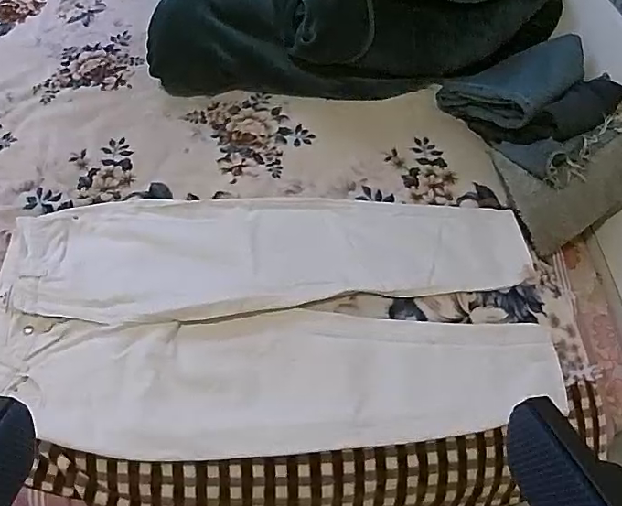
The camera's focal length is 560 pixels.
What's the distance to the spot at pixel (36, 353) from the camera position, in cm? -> 68.2 cm
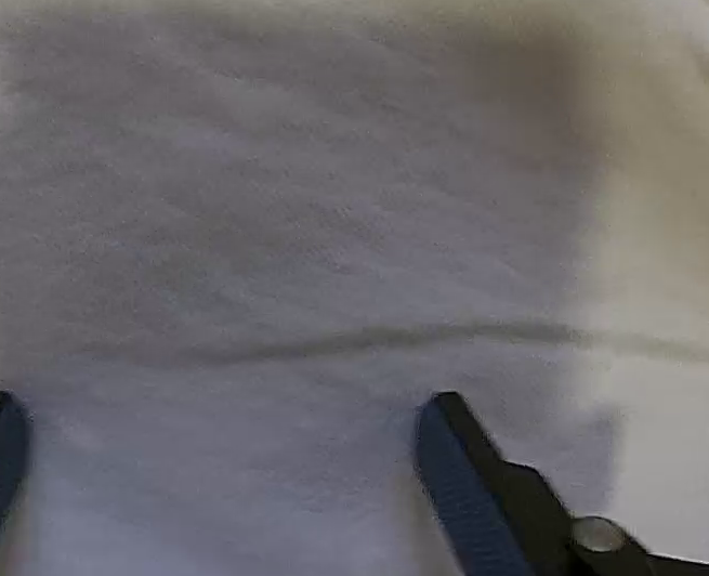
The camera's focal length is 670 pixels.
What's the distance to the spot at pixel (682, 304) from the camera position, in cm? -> 13.7 cm
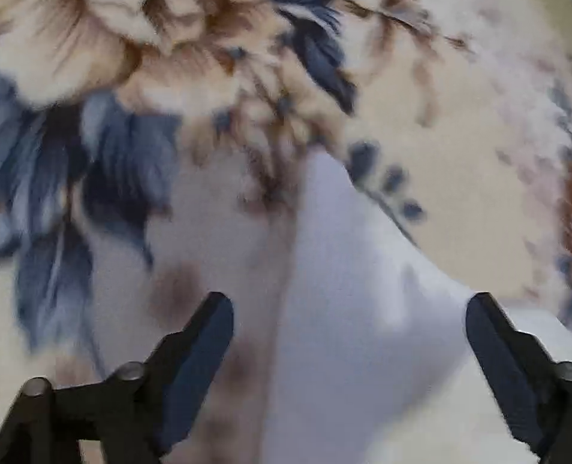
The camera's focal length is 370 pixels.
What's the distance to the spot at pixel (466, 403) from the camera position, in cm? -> 16.4 cm
